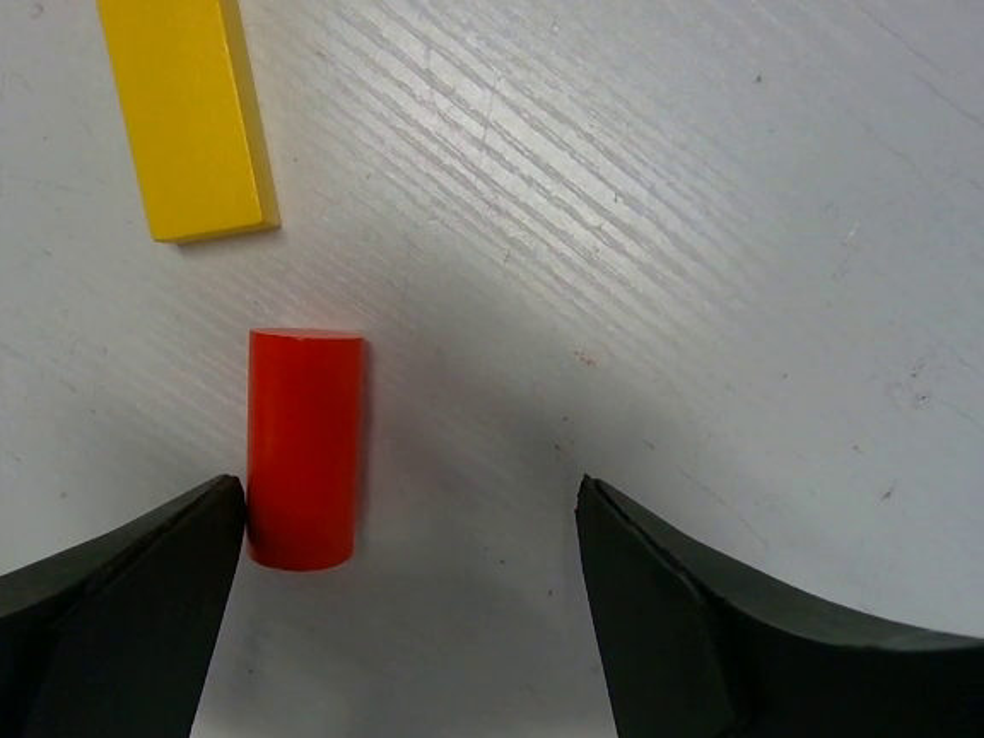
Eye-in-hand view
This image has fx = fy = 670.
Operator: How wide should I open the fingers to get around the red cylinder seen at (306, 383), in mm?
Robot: 24mm
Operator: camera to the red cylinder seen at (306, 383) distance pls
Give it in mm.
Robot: 137mm
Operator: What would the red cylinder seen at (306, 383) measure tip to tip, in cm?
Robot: 5.1cm
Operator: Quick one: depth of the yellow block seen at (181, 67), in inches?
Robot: 5.2in
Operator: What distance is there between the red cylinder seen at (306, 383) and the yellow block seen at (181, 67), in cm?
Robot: 6.8cm
